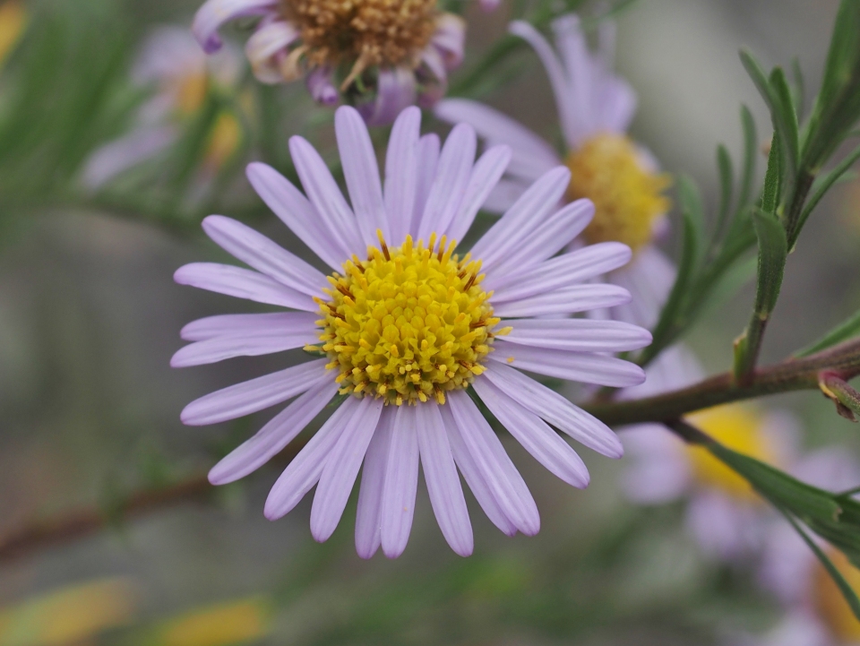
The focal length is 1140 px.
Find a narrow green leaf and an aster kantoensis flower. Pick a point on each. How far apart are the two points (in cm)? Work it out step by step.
Narrow green leaf: pixel (676, 290), depth ~ 9.4 cm
Aster kantoensis flower: pixel (412, 336), depth ~ 9.1 cm
Gap in the image plane ~ 2.2 cm
Depth gap = 9.4 - 9.1 = 0.3 cm
Total distance = sqrt(gap in the image plane**2 + depth gap**2) = sqrt(2.2**2 + 0.3**2) = 2.2 cm
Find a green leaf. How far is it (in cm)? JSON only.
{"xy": [777, 108], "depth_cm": 7.8}
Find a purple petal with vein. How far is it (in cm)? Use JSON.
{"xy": [570, 365], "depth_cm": 8.6}
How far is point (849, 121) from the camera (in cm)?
7.8
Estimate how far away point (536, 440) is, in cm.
8.5
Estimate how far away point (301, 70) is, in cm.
9.6
